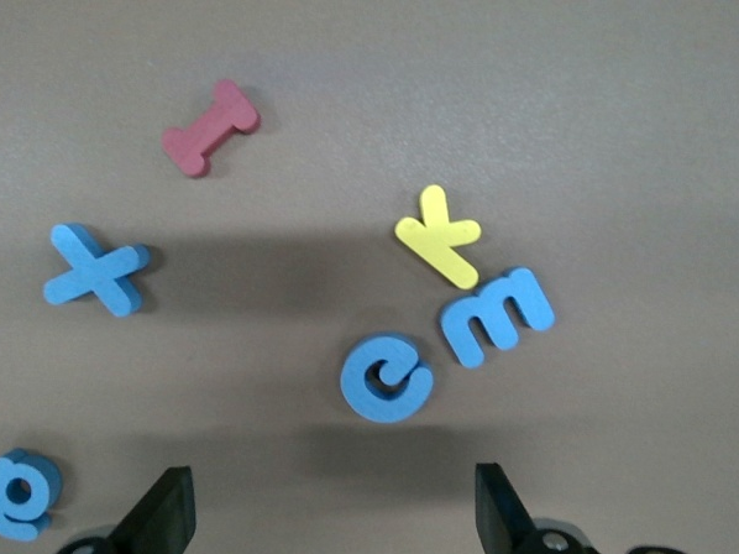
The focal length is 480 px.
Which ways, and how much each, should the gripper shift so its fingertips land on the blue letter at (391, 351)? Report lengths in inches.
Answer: The blue letter at (391, 351) is 0.8 inches right, 1.6 inches up and 0.4 inches forward.
